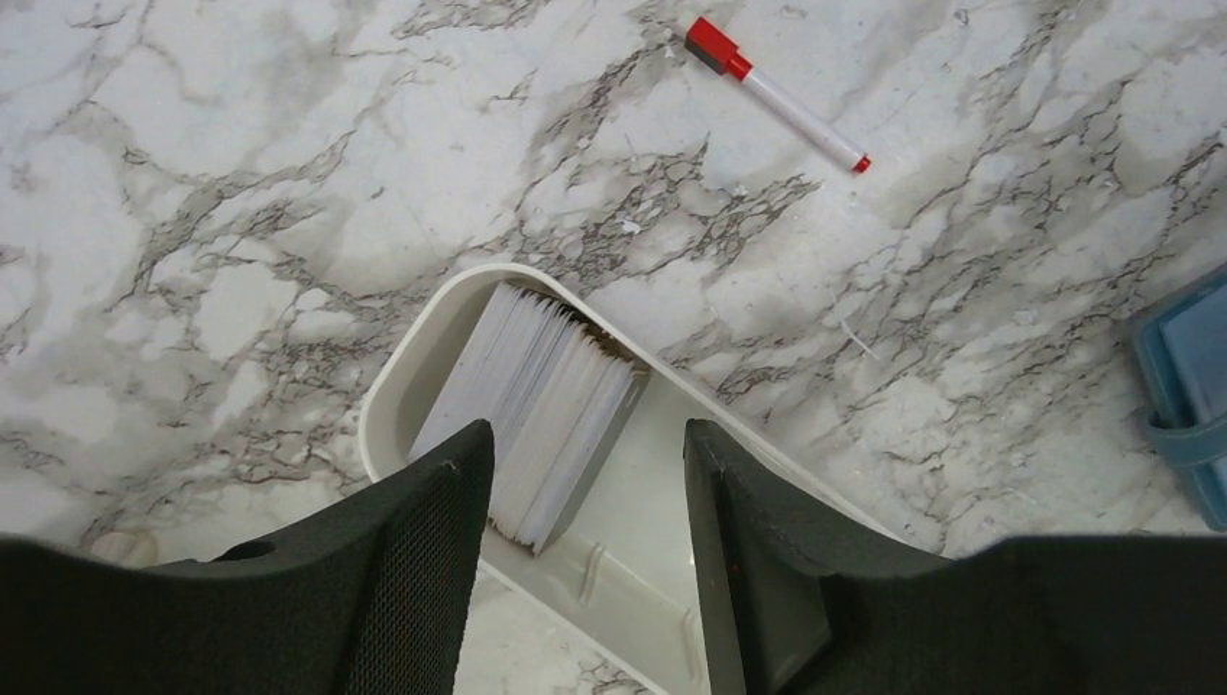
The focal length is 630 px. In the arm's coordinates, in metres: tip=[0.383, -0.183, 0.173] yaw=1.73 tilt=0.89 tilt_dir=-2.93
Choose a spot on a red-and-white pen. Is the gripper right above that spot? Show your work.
Red-and-white pen: at (709, 44)
Going straight down, the gripper lands at: (613, 405)
Error right in the image ≈ 0.043 m
Error up in the image ≈ 0.164 m
Image right, in the arm's axes = (cos(yaw), sin(yaw)) = (cos(1.73), sin(1.73)) = (-0.159, 0.987)
Image up, in the arm's axes = (-sin(yaw), cos(yaw)) = (-0.987, -0.159)
Move = error right · image right + error up · image up = 0.043 · (-0.159, 0.987) + 0.164 · (-0.987, -0.159) = (-0.169, 0.016) m
New position = tip + move = (0.383, -0.183) + (-0.169, 0.016) = (0.214, -0.167) m
Length of the move = √((-0.169)² + 0.016²) = 0.170 m
Lined up (within 0.02 m)? 0.170 ≥ 0.02, so no
